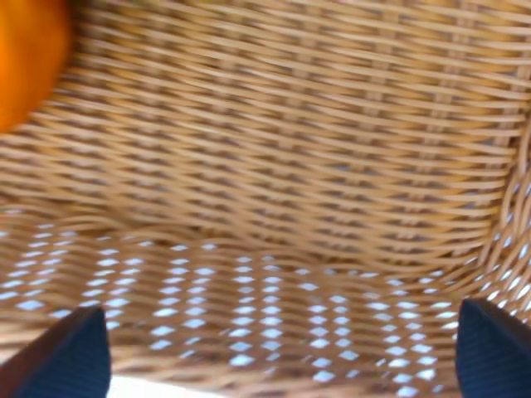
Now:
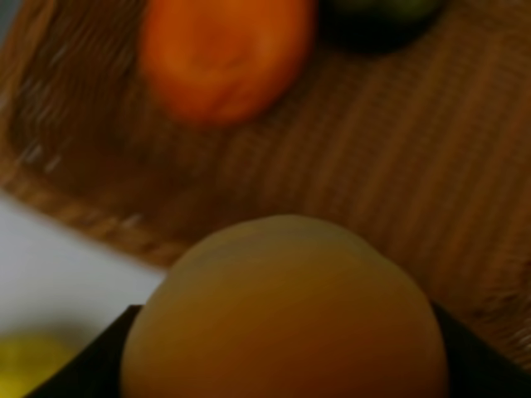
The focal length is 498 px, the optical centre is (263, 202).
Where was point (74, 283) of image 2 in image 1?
out of view
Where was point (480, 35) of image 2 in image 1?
out of view
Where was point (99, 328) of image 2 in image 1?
on the gripper
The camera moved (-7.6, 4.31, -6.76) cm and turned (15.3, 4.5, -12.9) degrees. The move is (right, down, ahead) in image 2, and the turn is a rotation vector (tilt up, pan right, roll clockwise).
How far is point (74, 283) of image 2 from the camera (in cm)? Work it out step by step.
Match in image 1: out of view, so can't triangulate
Estimated depth ≈ 27.1 cm
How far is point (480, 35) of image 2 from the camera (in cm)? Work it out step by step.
Match in image 1: out of view, so can't triangulate
Estimated depth ≈ 27.9 cm
